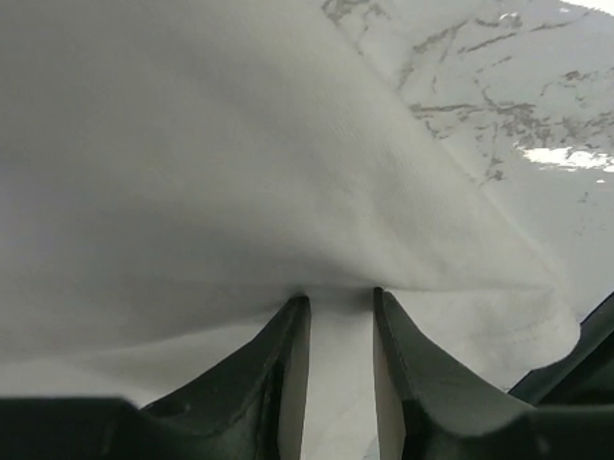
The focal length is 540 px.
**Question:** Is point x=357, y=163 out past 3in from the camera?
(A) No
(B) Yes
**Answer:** B

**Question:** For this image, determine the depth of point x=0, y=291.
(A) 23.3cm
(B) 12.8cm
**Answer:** B

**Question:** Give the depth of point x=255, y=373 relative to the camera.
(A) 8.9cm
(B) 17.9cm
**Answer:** A

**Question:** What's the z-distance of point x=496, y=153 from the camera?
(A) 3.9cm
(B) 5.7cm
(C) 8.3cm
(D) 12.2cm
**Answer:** D

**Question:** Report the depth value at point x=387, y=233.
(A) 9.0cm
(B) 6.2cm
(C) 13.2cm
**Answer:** C

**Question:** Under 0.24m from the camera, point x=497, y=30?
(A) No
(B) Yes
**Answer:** B

